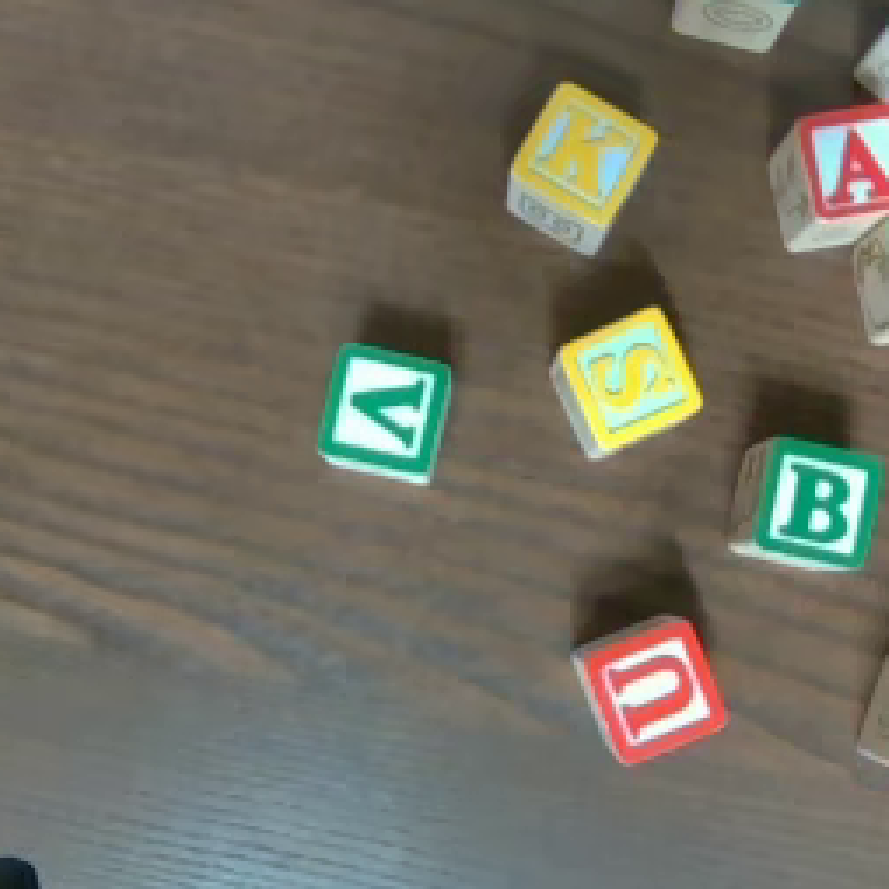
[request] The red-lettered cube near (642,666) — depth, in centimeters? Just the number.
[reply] 29.5
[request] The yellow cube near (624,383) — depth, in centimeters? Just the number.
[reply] 29.8
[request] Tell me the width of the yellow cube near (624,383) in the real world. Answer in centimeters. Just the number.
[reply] 3.3
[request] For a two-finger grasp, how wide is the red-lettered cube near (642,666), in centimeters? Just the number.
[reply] 3.3
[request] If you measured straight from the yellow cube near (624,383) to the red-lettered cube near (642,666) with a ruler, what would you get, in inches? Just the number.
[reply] 2.9
